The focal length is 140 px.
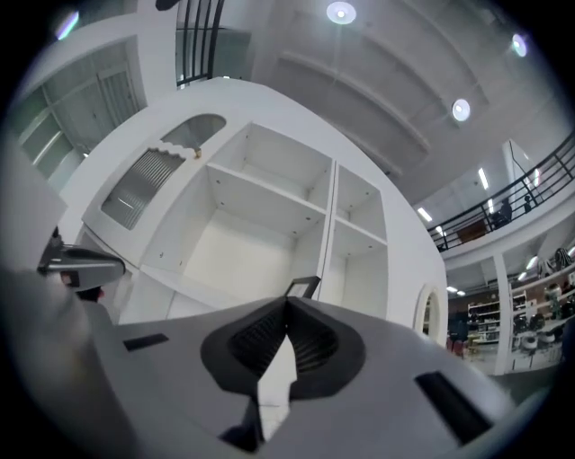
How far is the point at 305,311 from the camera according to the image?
86mm

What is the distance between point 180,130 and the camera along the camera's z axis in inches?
13.34

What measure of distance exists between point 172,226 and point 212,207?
219 mm

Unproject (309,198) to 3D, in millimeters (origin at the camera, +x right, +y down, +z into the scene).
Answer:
(111, -156, 656)

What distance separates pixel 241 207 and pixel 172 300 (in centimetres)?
41.6

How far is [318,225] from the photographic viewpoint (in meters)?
0.423

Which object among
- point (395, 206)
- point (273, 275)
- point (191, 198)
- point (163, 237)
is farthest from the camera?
point (395, 206)

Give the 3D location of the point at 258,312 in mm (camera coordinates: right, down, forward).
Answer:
(-19, 56, 82)

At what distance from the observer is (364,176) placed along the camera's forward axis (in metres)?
1.071

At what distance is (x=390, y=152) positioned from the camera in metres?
3.041

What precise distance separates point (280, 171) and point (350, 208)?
450 mm

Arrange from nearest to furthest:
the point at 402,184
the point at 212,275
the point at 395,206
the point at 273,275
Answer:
the point at 212,275, the point at 273,275, the point at 395,206, the point at 402,184

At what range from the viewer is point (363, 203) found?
0.669 metres

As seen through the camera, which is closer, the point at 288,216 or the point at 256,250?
the point at 288,216

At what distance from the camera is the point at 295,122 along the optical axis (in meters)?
1.058

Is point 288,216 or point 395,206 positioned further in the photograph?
point 395,206

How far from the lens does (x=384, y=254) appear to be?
0.439 m

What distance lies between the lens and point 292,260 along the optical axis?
54.7 centimetres

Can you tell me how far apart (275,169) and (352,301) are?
70.9cm

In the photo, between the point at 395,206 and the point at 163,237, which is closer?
the point at 163,237

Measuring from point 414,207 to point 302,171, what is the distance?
16.333ft

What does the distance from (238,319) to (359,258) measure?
60.8cm

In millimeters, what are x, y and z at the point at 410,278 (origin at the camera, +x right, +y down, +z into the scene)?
(938, 373, 787)
